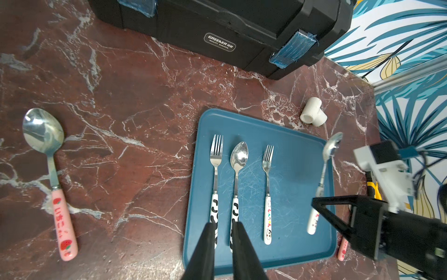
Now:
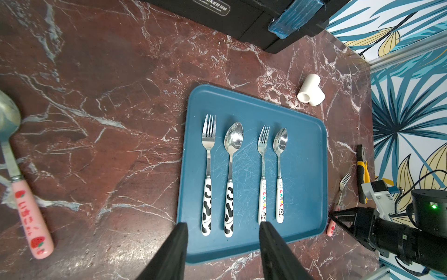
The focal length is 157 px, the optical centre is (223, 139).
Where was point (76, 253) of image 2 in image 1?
[95, 258]
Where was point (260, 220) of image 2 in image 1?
[266, 238]
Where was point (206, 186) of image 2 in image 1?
[213, 201]
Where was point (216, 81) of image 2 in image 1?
[224, 105]
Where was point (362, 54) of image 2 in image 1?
[365, 77]
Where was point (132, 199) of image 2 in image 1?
[146, 210]
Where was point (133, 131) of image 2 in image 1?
[150, 149]
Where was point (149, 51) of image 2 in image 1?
[167, 81]
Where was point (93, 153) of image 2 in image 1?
[116, 167]
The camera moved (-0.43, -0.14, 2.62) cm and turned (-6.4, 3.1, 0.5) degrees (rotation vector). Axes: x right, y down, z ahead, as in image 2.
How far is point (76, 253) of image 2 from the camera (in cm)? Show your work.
In image 1: (95, 258)
Lens distortion: small, but non-square pixels can throw off triangulation
Estimated depth ≈ 18.6 cm
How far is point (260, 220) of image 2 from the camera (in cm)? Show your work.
In image 1: (266, 238)
Lens distortion: small, but non-square pixels can throw off triangulation
Estimated depth ≈ 29.6 cm
